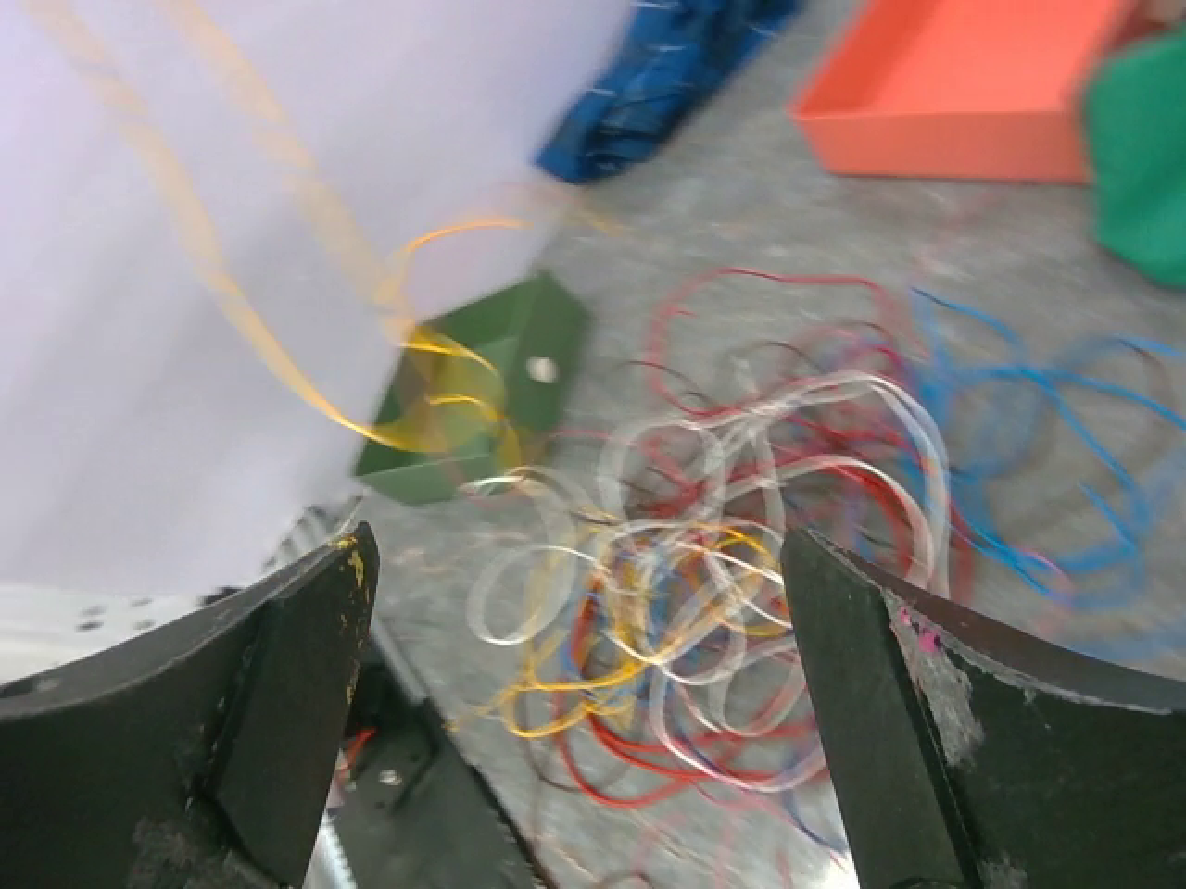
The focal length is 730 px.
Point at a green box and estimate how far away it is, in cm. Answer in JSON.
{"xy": [529, 323], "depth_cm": 59.9}
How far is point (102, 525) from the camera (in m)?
0.72
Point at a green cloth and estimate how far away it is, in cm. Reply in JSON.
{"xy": [1135, 110], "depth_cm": 33.2}
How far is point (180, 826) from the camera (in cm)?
7.7
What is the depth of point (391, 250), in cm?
78.0
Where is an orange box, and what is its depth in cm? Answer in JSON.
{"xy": [933, 87], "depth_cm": 52.3}
